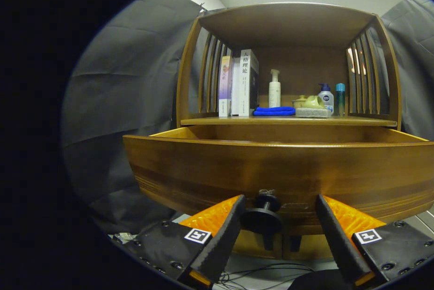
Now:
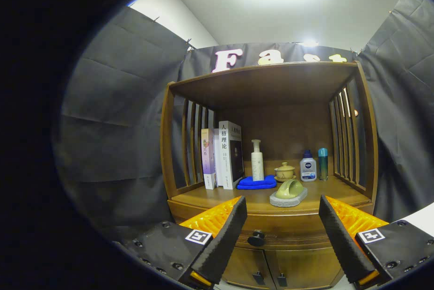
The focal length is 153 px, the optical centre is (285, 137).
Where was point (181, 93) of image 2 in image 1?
[207, 26]
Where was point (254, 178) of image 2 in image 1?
[271, 106]
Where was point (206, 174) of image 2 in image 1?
[222, 100]
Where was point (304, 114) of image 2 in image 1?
[321, 57]
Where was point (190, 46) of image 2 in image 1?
[202, 9]
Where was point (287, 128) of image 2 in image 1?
[304, 68]
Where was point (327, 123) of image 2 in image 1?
[343, 68]
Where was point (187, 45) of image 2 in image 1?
[200, 8]
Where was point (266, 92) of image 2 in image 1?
[289, 30]
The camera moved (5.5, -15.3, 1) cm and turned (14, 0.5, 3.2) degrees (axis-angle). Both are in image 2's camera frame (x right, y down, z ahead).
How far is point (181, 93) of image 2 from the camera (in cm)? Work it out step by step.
Match in image 1: (207, 26)
Lens distortion: too large to triangulate
Estimated depth ~ 39.7 cm
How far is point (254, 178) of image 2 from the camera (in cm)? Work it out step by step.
Match in image 1: (271, 106)
Lens distortion: too large to triangulate
Estimated depth ~ 54.3 cm
